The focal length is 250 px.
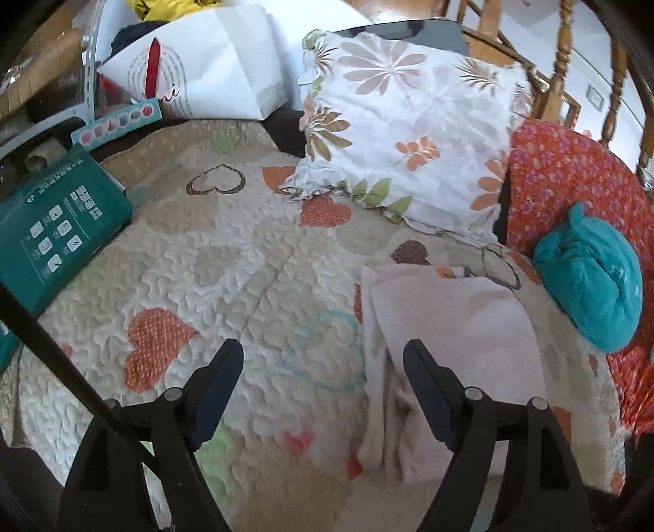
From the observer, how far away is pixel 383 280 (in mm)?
314

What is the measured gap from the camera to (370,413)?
8.05 inches

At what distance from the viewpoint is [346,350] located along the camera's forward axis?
253 mm

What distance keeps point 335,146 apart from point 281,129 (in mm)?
221

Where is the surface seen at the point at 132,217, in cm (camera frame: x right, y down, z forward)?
(-29.3, -8.5, 29.4)

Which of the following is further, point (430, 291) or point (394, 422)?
point (430, 291)

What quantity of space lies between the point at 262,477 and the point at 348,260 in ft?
0.91

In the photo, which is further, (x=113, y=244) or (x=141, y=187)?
(x=141, y=187)

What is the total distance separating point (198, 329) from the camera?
221 mm

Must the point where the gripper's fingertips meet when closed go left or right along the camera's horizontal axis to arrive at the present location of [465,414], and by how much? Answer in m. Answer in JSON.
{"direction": "right", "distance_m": 0.046}

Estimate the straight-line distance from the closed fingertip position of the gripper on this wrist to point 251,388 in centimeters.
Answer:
11.7

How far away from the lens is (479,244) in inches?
16.62

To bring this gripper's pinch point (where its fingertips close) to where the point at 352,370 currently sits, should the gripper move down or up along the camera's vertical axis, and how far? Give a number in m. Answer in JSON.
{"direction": "down", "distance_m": 0.063}

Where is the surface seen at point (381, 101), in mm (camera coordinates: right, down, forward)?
(104, -310, 367)

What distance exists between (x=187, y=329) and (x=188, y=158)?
389 millimetres

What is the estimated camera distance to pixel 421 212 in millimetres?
415

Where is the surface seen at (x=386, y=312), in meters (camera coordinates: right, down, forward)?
(0.071, 0.043, 0.275)

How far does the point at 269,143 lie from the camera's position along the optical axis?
558 millimetres

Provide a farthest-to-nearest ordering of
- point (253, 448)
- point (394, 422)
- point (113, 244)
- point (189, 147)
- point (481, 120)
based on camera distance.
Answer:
point (189, 147) > point (481, 120) > point (113, 244) > point (394, 422) > point (253, 448)

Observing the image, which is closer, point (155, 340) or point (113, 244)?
point (155, 340)

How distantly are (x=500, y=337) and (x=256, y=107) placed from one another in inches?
24.90

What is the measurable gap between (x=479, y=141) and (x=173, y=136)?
1.979 ft

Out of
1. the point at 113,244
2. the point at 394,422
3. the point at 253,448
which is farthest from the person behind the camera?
the point at 113,244

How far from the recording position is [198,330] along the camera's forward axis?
0.22 metres

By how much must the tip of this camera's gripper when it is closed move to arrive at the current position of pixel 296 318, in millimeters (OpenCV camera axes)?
(-29, 14, 138)

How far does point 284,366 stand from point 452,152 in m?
0.42

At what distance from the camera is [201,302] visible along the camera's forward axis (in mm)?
246
